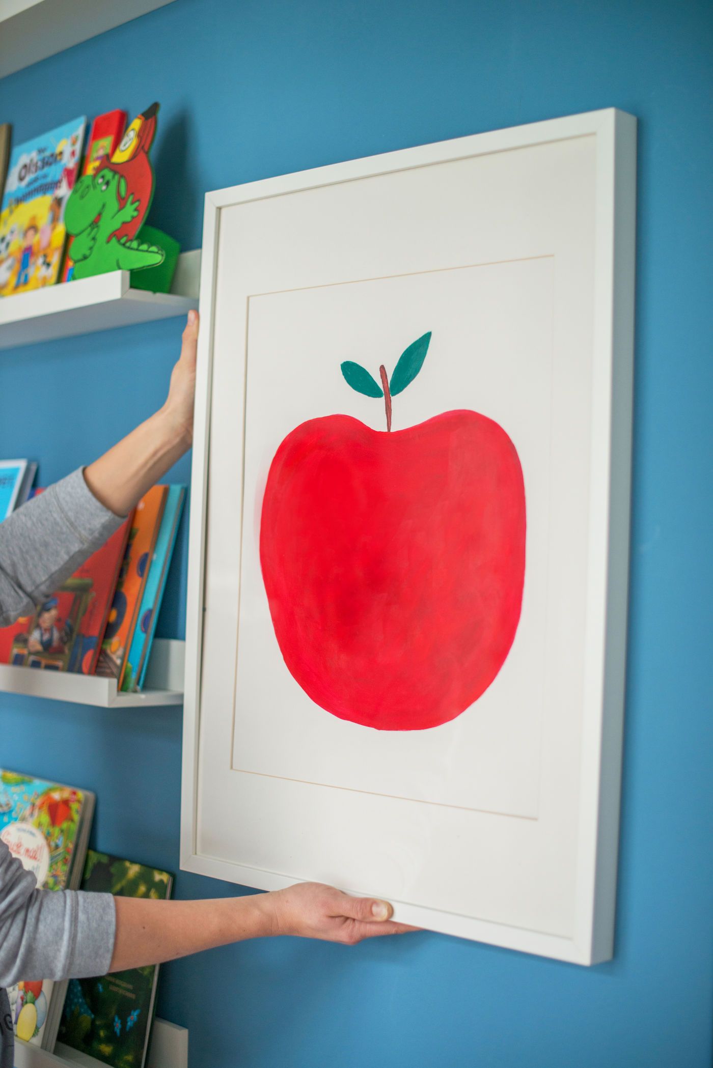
Looking at this photo, what's the depth of the framed apple print in centimetres?
=> Approximately 119.9 cm
How much distance separates the camera from the children's book at 154,593 in centimetres?
=> Approximately 146.6 cm
Quick check: how far is the white picture frame at 598,628 from the children's book at 154,593 in centimetres?
=> Approximately 60.5 cm
